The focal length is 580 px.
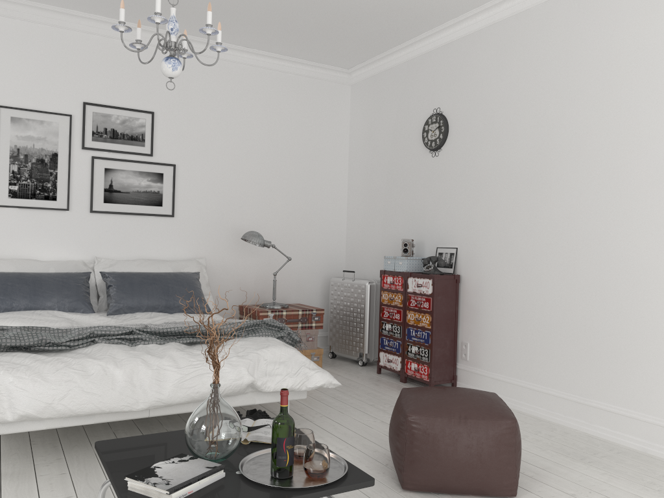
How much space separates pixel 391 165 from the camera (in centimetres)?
556

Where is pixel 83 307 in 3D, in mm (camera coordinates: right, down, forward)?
(-1855, 434, 4300)

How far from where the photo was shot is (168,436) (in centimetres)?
240

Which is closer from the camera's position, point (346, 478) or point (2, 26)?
point (346, 478)

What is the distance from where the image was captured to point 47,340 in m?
3.11

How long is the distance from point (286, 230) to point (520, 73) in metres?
2.73

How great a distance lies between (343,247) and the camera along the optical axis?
6245 mm

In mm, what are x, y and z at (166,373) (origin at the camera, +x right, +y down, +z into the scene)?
(-865, 651, 3013)

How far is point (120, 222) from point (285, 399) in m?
3.59

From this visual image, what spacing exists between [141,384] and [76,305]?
65.4 inches

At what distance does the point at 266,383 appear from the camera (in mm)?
3224

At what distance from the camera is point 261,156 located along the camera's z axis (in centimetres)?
574

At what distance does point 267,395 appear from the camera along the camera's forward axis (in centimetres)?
333

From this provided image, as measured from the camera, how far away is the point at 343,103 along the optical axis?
621 centimetres

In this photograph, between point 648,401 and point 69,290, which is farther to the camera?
point 69,290

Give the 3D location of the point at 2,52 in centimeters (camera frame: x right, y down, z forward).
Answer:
(-264, -157, 460)

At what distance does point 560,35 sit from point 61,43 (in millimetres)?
3935

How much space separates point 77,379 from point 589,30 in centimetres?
367

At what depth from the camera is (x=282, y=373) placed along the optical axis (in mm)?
3291

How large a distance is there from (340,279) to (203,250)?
1.36 m

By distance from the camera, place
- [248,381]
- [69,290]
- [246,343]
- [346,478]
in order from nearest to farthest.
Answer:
[346,478] → [248,381] → [246,343] → [69,290]

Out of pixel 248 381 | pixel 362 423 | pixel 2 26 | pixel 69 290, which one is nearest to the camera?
pixel 248 381

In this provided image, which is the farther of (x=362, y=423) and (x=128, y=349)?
(x=362, y=423)
